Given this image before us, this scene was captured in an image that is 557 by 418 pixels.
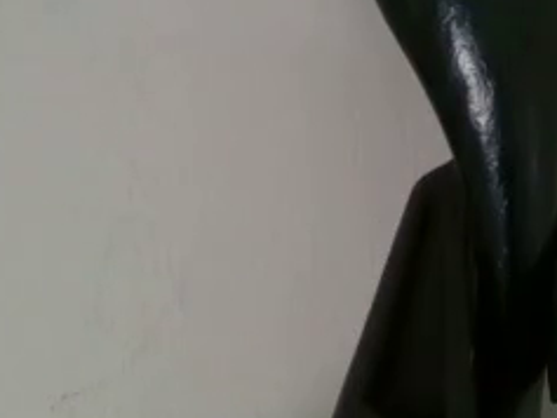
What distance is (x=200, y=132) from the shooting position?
0.130 metres

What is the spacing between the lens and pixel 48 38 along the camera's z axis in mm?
135

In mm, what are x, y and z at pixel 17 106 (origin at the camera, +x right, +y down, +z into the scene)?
(-40, -16, 135)

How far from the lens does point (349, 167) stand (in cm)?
12.5

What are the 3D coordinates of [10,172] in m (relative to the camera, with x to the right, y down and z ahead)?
(-0.041, -0.006, 0.135)

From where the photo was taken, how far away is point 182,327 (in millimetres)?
129

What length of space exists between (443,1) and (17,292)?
82 mm

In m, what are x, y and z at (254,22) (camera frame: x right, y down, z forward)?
(-0.003, -0.030, 0.129)

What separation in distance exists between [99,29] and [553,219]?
79mm

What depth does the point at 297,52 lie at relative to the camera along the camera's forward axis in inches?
5.02

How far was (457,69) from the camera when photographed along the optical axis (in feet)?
0.332

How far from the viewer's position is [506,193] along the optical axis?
101 mm

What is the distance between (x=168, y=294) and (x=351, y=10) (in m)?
0.055

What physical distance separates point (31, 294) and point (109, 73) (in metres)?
0.037

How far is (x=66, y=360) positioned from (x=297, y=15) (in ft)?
0.218

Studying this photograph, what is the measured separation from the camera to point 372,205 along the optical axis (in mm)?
124

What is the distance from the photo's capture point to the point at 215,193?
0.423 feet
